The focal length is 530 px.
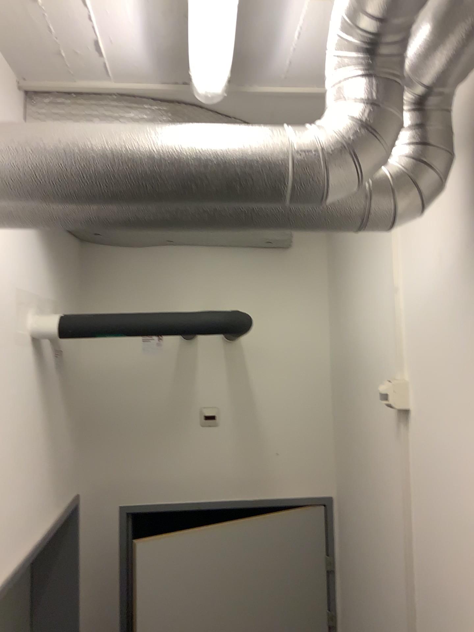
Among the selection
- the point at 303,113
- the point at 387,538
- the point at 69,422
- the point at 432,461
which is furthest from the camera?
the point at 69,422

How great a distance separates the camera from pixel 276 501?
2.40 m

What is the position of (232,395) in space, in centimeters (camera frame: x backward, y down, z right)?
(-251, 41, -2)

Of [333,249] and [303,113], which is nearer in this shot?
[303,113]

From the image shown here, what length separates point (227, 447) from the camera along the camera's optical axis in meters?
2.48

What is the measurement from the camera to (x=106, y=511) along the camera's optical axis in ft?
7.86

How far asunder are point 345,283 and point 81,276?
3.95ft

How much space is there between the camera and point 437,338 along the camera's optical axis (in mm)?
1418

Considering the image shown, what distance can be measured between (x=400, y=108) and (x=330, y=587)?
7.33ft

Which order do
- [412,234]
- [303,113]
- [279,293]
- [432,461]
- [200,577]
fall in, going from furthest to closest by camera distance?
[279,293] > [200,577] > [303,113] > [412,234] > [432,461]

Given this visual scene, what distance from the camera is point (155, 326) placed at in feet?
5.68

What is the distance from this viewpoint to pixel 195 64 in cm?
140

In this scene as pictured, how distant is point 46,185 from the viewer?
0.92m

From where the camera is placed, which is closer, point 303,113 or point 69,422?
point 303,113

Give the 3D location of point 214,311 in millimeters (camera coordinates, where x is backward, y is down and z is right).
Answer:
(-2359, 9, -95)

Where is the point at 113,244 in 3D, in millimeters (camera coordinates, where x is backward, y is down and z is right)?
(-2451, -302, -571)

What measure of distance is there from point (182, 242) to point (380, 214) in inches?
58.5

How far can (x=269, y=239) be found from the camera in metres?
2.57

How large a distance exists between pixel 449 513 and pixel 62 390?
160cm

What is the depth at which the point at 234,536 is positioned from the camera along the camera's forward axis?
226cm

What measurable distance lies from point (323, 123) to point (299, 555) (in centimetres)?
205

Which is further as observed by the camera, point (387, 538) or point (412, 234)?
point (387, 538)

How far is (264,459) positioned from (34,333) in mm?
1276
